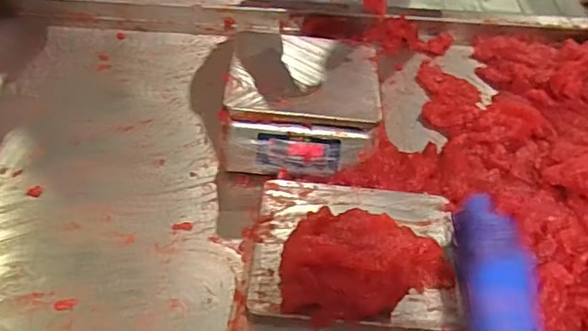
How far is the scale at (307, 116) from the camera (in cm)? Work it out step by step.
Opposite edges: (223, 104), (381, 104)
Physical size: about 24.3 cm
Size in pixels = 381 - 223 = 158 px
Focal length: about 530 px
Distance = focal length * physical size / size in pixels = 530 * 24.3 / 158 = 81.5 cm
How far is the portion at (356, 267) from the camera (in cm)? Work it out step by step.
Opposite edges: (279, 268), (451, 269)
Physical size: about 16.0 cm
Size in pixels = sqrt((451 - 279)^2 + (269 - 268)^2) = 172 px
Distance = focal length * physical size / size in pixels = 530 * 16.0 / 172 = 49.3 cm
